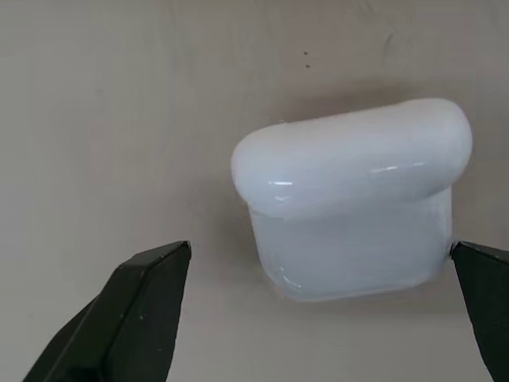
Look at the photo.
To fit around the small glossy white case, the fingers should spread 1.7 inches.
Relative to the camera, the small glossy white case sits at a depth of 3.0 inches.
